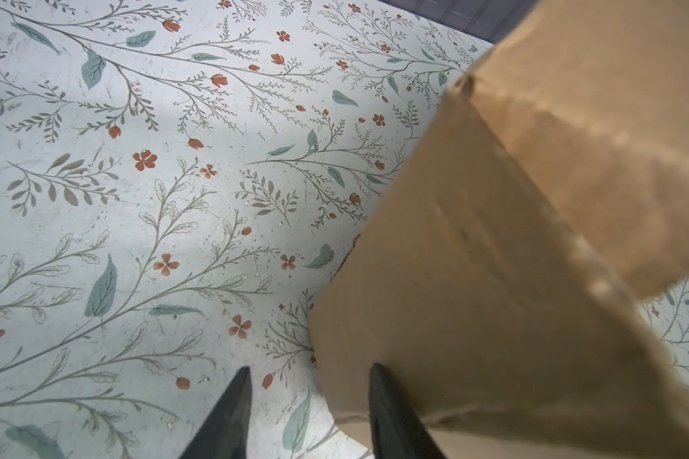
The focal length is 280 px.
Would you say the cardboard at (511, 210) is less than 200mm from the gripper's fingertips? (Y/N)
Y
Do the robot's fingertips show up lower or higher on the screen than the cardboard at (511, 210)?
lower
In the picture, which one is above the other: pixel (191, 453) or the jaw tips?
the jaw tips
